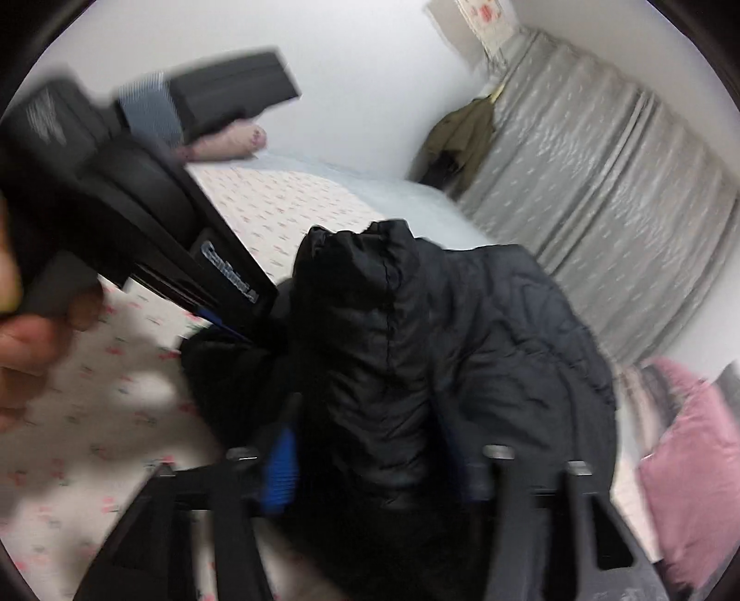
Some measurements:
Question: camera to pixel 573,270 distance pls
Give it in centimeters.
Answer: approx. 148.8 centimeters

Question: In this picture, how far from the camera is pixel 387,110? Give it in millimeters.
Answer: approx. 1471 millimeters

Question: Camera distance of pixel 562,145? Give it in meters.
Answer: approx. 1.312 meters

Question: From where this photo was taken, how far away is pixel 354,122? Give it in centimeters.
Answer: approx. 148.0 centimeters

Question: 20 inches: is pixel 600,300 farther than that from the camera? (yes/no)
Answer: yes

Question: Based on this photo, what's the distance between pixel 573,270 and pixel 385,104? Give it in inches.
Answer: approx. 63.6 inches

